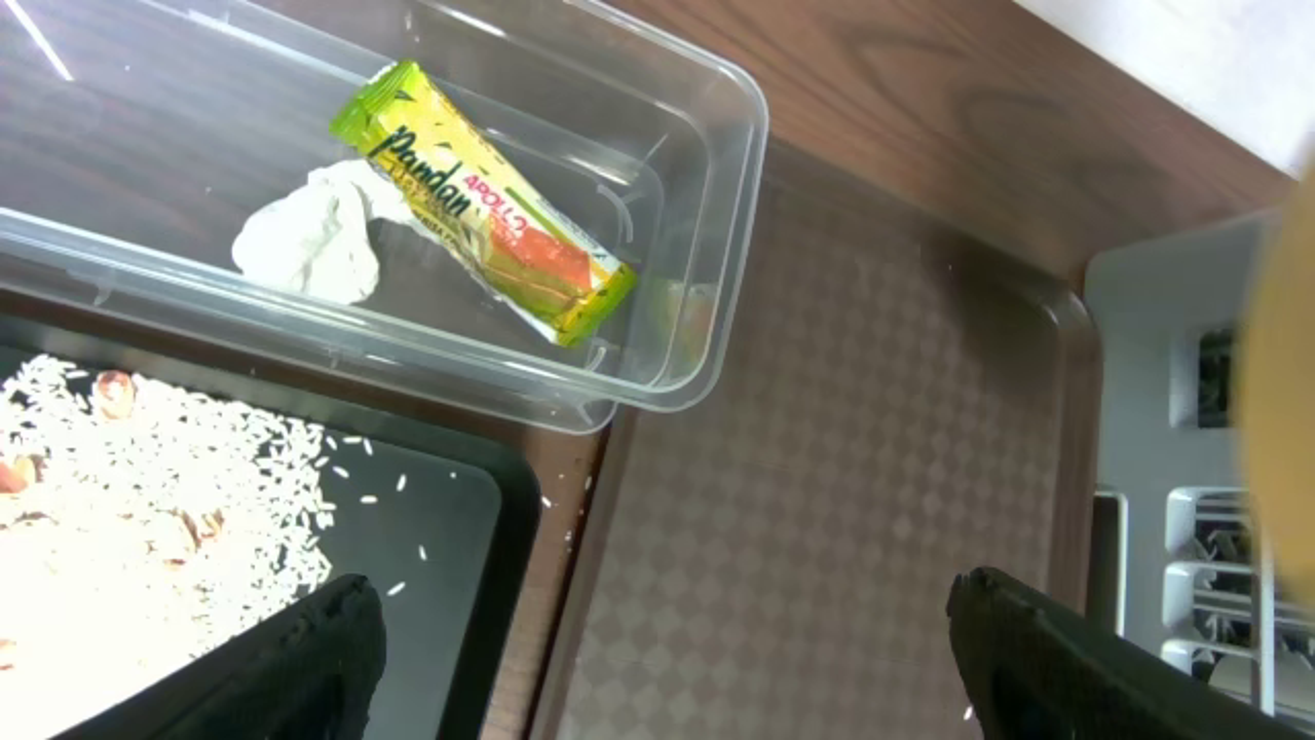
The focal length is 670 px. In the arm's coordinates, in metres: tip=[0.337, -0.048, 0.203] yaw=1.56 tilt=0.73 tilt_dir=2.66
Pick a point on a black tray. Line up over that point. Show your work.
Black tray: pixel (463, 512)
Where the gripper would land: (475, 529)
Gap right in the image ≈ -0.005 m
Gap up in the image ≈ 0.007 m
Image right, in the arm's axes = (cos(yaw), sin(yaw)) = (cos(1.56), sin(1.56)) = (0.011, 1.000)
Image up, in the arm's axes = (-sin(yaw), cos(yaw)) = (-1.000, 0.011)
Move = gap right × image right + gap up × image up = -0.005 × (0.011, 1.000) + 0.007 × (-1.000, 0.011) = (-0.007, -0.005) m
Goal = tip + move = (0.337, -0.048) + (-0.007, -0.005) = (0.330, -0.053) m
Distance to move = √((-0.007)² + (-0.005)²) = 0.009 m
Lined up before the move (within 0.02 m)? 0.009 < 0.02, so yes
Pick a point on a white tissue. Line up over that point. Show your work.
White tissue: pixel (303, 253)
Where the gripper would land: (475, 529)
Gap right in the image ≈ -0.072 m
Gap up in the image ≈ 0.102 m
Image right, in the arm's axes = (cos(yaw), sin(yaw)) = (cos(1.56), sin(1.56)) = (0.011, 1.000)
Image up, in the arm's axes = (-sin(yaw), cos(yaw)) = (-1.000, 0.011)
Move = gap right × image right + gap up × image up = -0.072 × (0.011, 1.000) + 0.102 × (-1.000, 0.011) = (-0.103, -0.071) m
Goal = tip + move = (0.337, -0.048) + (-0.103, -0.071) = (0.234, -0.119) m
Distance to move = √((-0.103)² + (-0.071)²) = 0.125 m
Lined up before the move (within 0.02 m)? 0.125 ≥ 0.02, so no
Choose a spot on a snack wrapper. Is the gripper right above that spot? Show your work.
Snack wrapper: pixel (527, 253)
Where the gripper would land: (475, 529)
Gap right in the image ≈ 0.014 m
Gap up in the image ≈ 0.120 m
Image right, in the arm's axes = (cos(yaw), sin(yaw)) = (cos(1.56), sin(1.56)) = (0.011, 1.000)
Image up, in the arm's axes = (-sin(yaw), cos(yaw)) = (-1.000, 0.011)
Move = gap right × image right + gap up × image up = 0.014 × (0.011, 1.000) + 0.120 × (-1.000, 0.011) = (-0.120, 0.015) m
Goal = tip + move = (0.337, -0.048) + (-0.120, 0.015) = (0.217, -0.033) m
Distance to move = √((-0.120)² + 0.015²) = 0.121 m
Lined up (within 0.02 m)? 0.121 ≥ 0.02, so no
